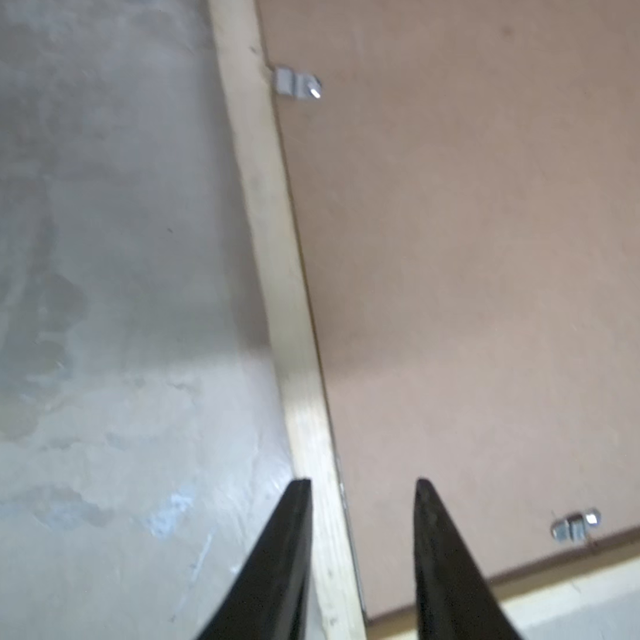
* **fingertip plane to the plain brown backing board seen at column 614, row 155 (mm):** 104
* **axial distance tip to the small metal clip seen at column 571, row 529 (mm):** 46
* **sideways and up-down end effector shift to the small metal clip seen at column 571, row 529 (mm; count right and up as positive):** (+95, -83)
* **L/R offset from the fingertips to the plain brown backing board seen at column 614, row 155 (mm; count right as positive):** +108
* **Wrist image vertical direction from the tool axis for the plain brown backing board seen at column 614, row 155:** up
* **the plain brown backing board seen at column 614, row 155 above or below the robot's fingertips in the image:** above
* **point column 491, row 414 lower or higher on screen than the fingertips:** higher
